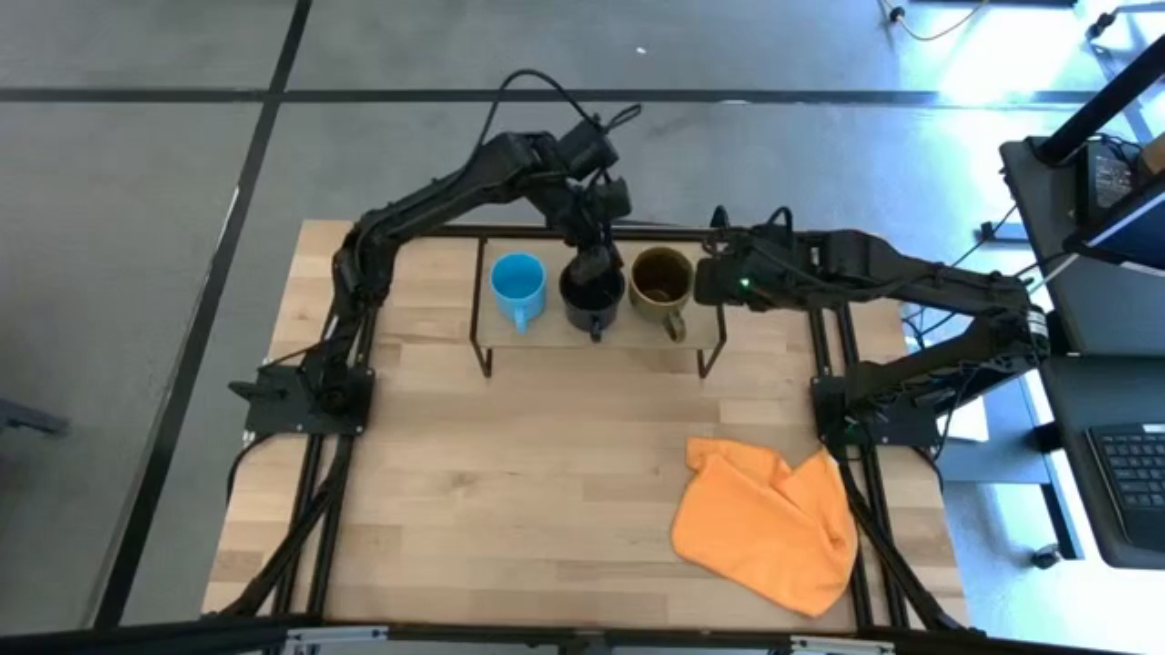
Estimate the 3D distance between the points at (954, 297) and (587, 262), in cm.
42.5
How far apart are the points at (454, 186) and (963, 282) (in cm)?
59.0
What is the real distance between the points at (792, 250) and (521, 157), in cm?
33.7
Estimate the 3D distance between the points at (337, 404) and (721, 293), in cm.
64.3
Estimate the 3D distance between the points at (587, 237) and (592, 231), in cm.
1.1
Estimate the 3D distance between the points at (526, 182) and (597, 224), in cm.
13.4
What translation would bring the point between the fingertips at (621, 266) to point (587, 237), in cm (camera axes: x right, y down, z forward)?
-5.3, -3.2, -7.8
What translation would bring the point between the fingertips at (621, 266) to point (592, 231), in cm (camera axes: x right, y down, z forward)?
-4.6, -4.0, -8.0
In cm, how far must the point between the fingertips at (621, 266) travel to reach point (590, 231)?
10.2
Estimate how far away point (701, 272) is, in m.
0.777
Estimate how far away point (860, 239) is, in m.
0.635
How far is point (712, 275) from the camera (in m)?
0.773
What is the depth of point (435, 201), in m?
0.695
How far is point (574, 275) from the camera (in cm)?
77.4
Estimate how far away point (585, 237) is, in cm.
80.7
